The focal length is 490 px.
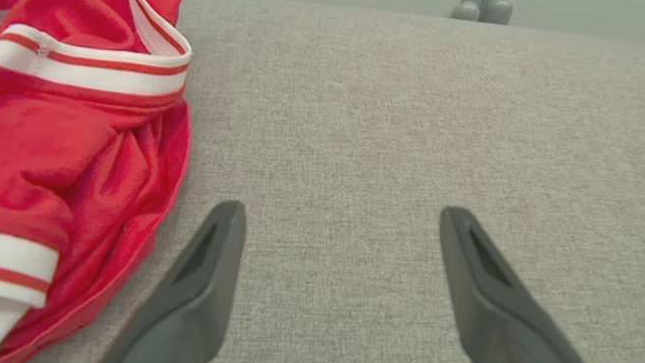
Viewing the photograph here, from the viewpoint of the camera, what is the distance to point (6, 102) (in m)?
0.17

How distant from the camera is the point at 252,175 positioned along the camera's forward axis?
22.4cm

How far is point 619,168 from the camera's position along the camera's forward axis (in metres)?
0.26

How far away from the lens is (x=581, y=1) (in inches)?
27.39

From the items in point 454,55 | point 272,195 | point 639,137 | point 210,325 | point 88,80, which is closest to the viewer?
point 210,325

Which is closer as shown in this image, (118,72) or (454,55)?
(118,72)

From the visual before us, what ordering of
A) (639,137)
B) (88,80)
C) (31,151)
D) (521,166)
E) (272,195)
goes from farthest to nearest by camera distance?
1. (639,137)
2. (521,166)
3. (272,195)
4. (88,80)
5. (31,151)

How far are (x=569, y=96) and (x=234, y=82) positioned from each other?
20.9cm

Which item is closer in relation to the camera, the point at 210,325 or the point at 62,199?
the point at 210,325

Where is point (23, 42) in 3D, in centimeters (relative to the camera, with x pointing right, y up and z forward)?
(-10.3, 4.8, 16.7)

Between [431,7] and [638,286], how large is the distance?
0.55 meters

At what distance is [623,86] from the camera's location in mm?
325

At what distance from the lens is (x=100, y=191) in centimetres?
17.2

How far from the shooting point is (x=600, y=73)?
33.7cm

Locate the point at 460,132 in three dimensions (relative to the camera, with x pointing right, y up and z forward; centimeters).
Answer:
(7.5, 2.6, 26.3)

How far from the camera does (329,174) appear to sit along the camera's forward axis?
0.755 ft

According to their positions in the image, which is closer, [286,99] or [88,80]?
[88,80]

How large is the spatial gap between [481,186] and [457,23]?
187 millimetres

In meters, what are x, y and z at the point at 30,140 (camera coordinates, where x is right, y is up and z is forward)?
(-0.097, 0.013, 0.160)

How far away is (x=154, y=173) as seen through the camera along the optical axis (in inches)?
7.73

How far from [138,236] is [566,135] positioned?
0.762ft

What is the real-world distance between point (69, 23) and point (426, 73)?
0.20 metres
